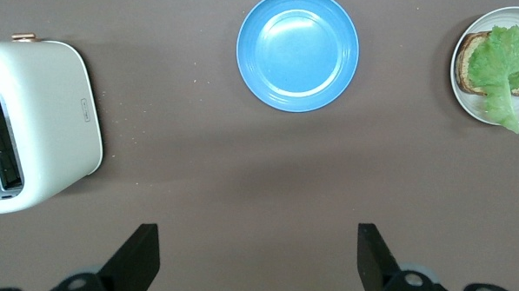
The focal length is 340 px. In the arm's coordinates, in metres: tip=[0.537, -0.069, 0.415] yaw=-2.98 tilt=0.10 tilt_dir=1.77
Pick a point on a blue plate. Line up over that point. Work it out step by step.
Blue plate: at (298, 47)
Spot straight below the gripper: (274, 95)
Error right in the image ≈ 0.043 m
Error up in the image ≈ 0.078 m
Image right, in the arm's axes = (cos(yaw), sin(yaw)) = (cos(-2.98), sin(-2.98)) = (-0.987, -0.161)
Image up, in the arm's axes = (-sin(yaw), cos(yaw)) = (0.161, -0.987)
Move = error right * image right + error up * image up = 0.043 * (-0.987, -0.161) + 0.078 * (0.161, -0.987) = (-0.030, -0.084) m
Target = tip + move = (0.537, -0.069) + (-0.030, -0.084) = (0.507, -0.153) m
Distance to move = sqrt((-0.030)^2 + (-0.084)^2) = 0.089 m
Lined up before the move (within 0.02 m)? 0.089 >= 0.02, so no
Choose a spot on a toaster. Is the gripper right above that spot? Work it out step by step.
Toaster: at (50, 142)
Spot straight below the gripper: (274, 95)
Error right in the image ≈ -0.298 m
Error up in the image ≈ -0.038 m
Image right, in the arm's axes = (cos(yaw), sin(yaw)) = (cos(-2.98), sin(-2.98)) = (-0.987, -0.161)
Image up, in the arm's axes = (-sin(yaw), cos(yaw)) = (0.161, -0.987)
Move = error right * image right + error up * image up = -0.298 * (-0.987, -0.161) + (-0.038) * (0.161, -0.987) = (0.288, 0.085) m
Target = tip + move = (0.537, -0.069) + (0.288, 0.085) = (0.825, 0.016) m
Distance to move = sqrt(0.288^2 + 0.085^2) = 0.300 m
Lined up (within 0.02 m)? 0.300 >= 0.02, so no
